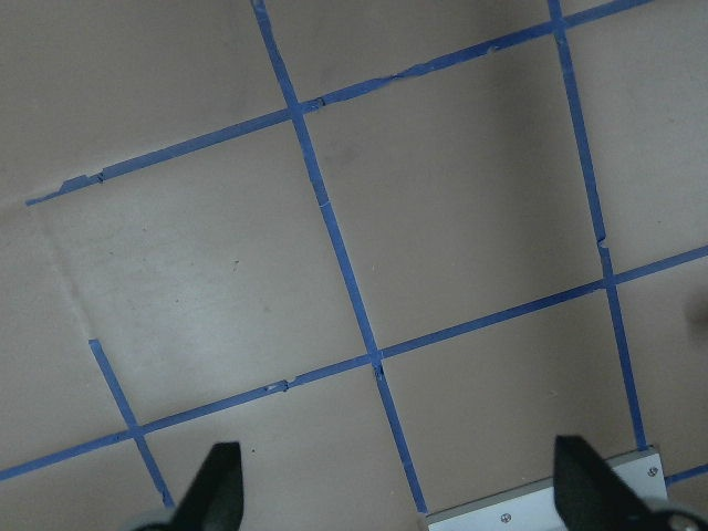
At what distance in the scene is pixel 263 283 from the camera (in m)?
0.474

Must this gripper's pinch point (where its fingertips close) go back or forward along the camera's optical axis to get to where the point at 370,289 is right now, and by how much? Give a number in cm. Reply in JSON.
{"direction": "forward", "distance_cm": 32.2}

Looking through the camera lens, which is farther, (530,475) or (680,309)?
(530,475)

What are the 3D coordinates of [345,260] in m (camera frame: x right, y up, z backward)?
(-0.014, 0.001, -0.473)

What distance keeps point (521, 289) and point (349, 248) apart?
17.0 cm

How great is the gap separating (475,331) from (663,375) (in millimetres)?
205

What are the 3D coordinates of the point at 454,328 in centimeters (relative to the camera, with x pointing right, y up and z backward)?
(9.0, -6.4, -49.5)

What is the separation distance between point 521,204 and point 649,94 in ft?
0.483

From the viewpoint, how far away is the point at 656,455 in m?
0.536

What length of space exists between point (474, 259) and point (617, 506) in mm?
378

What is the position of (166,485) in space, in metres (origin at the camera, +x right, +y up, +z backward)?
(-0.196, -0.225, -0.516)

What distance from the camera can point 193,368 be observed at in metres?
0.489

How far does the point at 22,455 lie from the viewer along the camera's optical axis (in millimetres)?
499

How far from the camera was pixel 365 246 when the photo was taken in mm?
471

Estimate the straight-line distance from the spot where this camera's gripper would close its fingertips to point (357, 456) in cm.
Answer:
38.6

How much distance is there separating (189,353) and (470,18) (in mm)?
392

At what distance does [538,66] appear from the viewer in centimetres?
44.4

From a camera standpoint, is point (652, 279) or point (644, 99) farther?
point (652, 279)

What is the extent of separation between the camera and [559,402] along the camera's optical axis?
52.0 cm

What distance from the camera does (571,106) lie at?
454mm

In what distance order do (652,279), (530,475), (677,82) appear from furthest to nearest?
(530,475) > (652,279) > (677,82)

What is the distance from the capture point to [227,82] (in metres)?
0.433

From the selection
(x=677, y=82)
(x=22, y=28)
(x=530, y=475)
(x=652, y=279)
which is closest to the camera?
(x=22, y=28)

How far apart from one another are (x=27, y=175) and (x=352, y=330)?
0.317 meters

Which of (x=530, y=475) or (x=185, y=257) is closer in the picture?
(x=185, y=257)

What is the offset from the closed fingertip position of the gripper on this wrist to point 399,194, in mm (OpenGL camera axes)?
(25, 121, -303)

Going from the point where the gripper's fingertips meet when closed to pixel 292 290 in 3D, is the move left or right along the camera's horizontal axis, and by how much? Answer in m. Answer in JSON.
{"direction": "left", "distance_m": 0.074}
